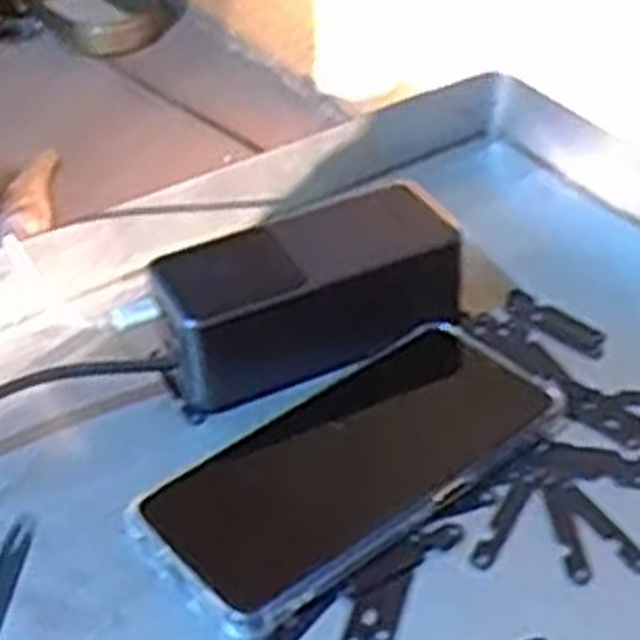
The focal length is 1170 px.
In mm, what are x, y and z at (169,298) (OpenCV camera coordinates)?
(-62, -9, 481)

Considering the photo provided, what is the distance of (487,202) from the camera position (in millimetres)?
598

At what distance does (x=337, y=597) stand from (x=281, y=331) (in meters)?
0.12

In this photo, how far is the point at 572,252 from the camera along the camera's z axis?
55.7 centimetres

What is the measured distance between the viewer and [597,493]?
1.430 ft

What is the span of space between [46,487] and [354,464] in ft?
0.46

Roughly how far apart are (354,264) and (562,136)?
19.0 cm

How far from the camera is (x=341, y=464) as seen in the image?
52.2 cm

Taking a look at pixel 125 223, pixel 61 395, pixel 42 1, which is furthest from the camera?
pixel 42 1

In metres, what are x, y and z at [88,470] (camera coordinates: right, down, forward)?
(-0.094, 0.061, 0.473)

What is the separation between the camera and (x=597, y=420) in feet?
1.53

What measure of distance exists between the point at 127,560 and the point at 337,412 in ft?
0.42

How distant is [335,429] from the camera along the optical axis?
0.52m

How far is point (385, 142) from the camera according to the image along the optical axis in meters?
0.60

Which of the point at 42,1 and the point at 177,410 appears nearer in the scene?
the point at 177,410

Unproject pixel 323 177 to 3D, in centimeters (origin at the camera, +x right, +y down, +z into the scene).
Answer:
(0.2, -7.2, 59.0)

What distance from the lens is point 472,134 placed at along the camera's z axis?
62.8cm

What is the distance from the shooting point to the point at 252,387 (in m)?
0.49

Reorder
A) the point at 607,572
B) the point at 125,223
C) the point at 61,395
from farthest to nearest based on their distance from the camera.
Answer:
the point at 125,223 > the point at 61,395 > the point at 607,572

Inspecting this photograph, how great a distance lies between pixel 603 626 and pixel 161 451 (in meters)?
0.19

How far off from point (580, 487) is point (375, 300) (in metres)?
0.12

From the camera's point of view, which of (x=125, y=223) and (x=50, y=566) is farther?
(x=125, y=223)

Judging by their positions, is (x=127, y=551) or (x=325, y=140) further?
(x=325, y=140)
